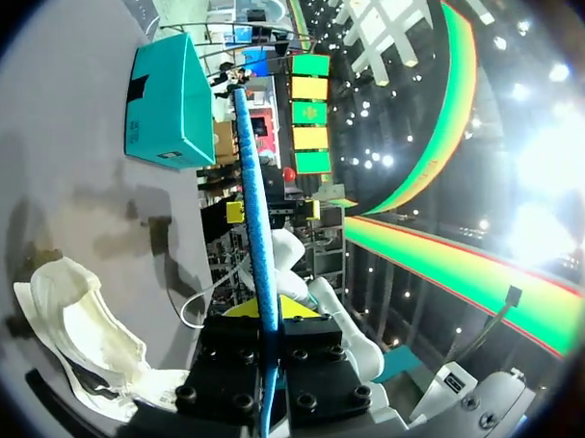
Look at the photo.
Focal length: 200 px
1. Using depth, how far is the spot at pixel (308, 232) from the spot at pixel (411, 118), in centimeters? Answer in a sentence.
The straight-line distance between the spot at pixel (308, 232) and the spot at pixel (411, 118) is 411.2 cm.
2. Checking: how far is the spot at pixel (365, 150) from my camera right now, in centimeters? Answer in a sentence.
From the viewpoint of this photo, the spot at pixel (365, 150) is 591.0 cm away.
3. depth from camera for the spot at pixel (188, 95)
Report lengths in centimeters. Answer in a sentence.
Relative to the camera, the spot at pixel (188, 95) sits at a depth of 59.6 cm.
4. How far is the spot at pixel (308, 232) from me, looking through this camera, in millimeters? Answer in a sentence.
The spot at pixel (308, 232) is at a depth of 2564 mm.
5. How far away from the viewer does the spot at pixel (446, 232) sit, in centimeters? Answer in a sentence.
Looking through the camera, the spot at pixel (446, 232) is about 378.2 cm away.
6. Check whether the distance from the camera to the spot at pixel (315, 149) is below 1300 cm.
Yep.
